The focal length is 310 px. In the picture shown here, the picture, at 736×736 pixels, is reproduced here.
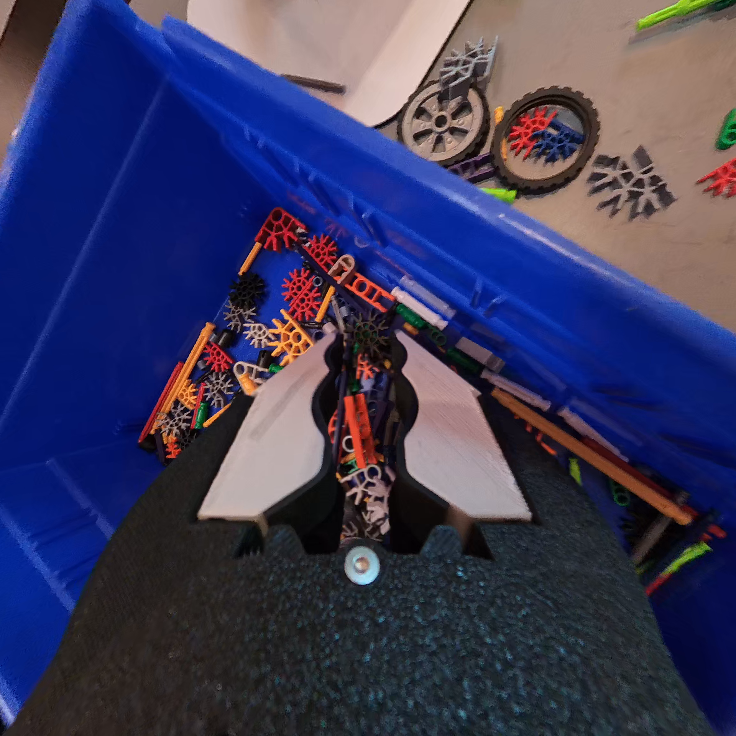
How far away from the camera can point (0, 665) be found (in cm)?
10.9

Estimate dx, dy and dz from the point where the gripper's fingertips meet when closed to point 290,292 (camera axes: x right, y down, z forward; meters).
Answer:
(-0.045, -0.029, 0.029)

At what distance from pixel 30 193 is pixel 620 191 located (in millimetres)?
227

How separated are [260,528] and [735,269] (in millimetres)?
202

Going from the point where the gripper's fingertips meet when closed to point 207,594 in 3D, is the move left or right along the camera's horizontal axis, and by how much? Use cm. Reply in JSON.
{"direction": "left", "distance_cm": 2.5}

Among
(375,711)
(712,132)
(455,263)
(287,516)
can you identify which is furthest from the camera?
(712,132)

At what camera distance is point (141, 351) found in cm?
17.2

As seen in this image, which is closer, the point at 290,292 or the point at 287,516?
the point at 287,516

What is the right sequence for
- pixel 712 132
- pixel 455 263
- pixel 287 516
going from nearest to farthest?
pixel 287 516
pixel 455 263
pixel 712 132

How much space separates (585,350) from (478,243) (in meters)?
0.040

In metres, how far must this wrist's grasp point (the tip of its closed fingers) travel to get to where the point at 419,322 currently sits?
0.028

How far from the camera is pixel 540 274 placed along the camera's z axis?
0.213 feet

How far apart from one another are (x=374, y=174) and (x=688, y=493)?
0.547 feet

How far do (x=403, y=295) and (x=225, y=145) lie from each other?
10.5 centimetres

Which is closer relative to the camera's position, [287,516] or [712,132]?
[287,516]

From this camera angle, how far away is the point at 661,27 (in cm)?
13.5

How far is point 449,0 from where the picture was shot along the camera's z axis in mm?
155

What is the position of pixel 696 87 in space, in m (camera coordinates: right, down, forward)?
(0.140, -0.120, 0.132)

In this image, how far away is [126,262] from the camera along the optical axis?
0.139 meters

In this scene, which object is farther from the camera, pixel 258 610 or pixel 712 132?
pixel 712 132

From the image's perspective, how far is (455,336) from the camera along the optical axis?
15.9 centimetres

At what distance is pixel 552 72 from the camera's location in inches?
5.76

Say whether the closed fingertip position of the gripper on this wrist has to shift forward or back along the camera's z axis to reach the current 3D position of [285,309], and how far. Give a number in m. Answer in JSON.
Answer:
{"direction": "forward", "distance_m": 0.034}

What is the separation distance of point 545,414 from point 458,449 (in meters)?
0.096

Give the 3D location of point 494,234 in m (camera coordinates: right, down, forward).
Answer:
(0.026, -0.027, 0.063)

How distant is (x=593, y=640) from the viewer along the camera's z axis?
4.3 centimetres

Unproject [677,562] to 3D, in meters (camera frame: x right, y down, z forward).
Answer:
(0.128, 0.081, 0.128)
